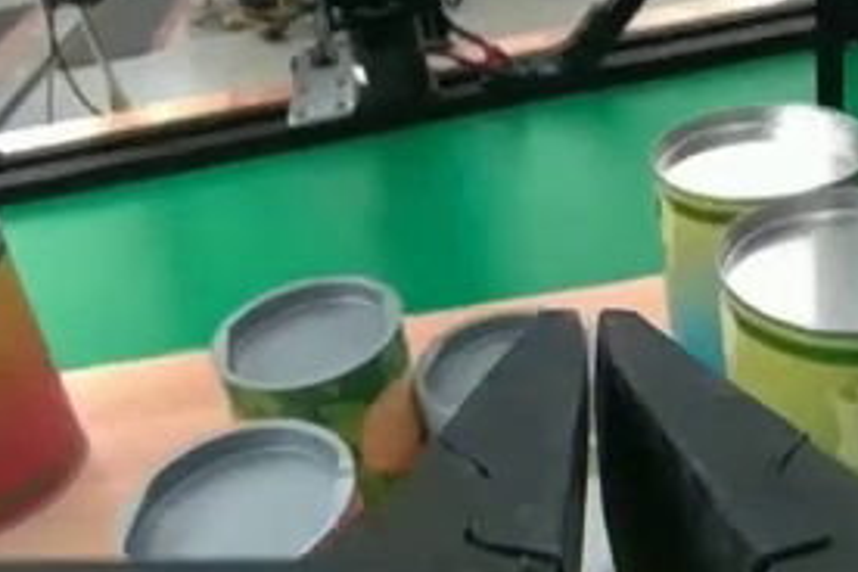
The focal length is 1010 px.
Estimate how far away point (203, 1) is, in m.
4.48
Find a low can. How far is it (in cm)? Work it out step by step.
Pixel: (760, 153)
Opposite edges: (666, 285), (805, 106)
Size in the image = √((805 − 666)² + (285 − 106)²) = 227 px
Real size ≈ 7.6 cm
Depth = focal length × real size ÷ size in the image = 1010 × 7.6 ÷ 227 = 33.8 cm
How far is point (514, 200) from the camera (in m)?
0.62
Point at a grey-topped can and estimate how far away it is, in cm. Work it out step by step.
Pixel: (312, 359)
Opposite edges: (242, 305), (419, 421)
Size in the image = √((419 − 242)² + (421 − 305)²) = 212 px
Real size ≈ 7.5 cm
Depth = focal length × real size ÷ size in the image = 1010 × 7.5 ÷ 212 = 35.7 cm
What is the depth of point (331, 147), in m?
0.75
